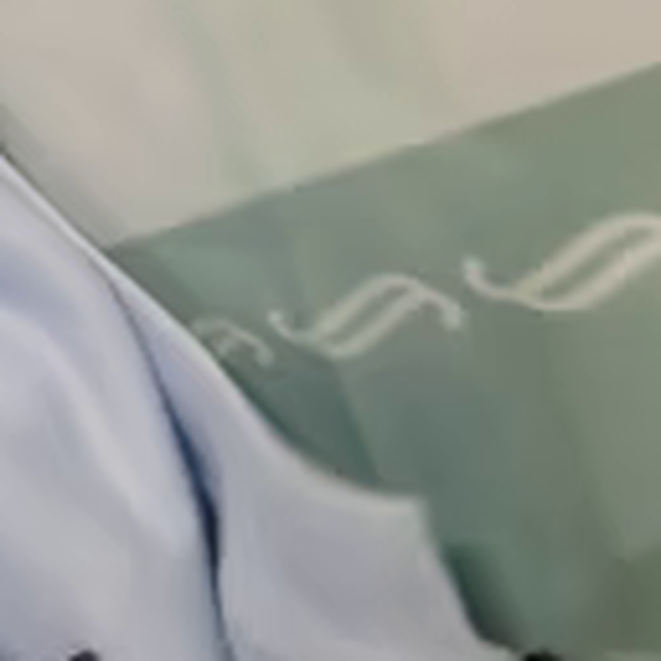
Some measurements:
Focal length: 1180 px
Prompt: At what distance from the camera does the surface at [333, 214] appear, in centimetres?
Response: Around 16.0 centimetres.

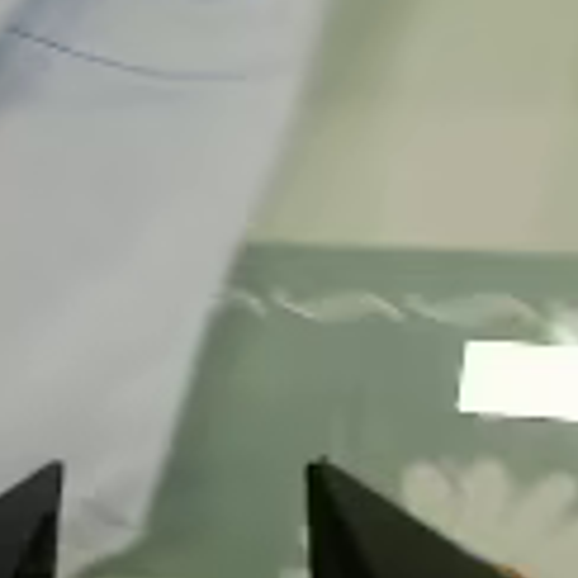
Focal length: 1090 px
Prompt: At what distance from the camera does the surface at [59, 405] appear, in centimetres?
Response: Around 32.8 centimetres.

